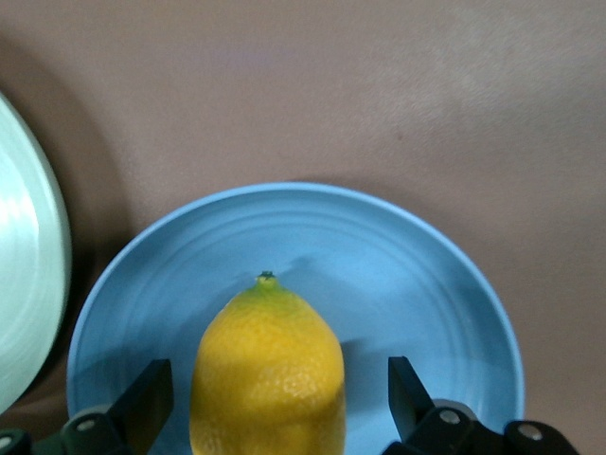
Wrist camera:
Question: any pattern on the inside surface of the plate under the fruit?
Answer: It has faint concentric rings running around it.

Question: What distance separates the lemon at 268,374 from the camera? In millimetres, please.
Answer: 119 millimetres

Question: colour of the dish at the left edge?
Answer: pale mint green

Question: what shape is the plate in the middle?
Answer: round

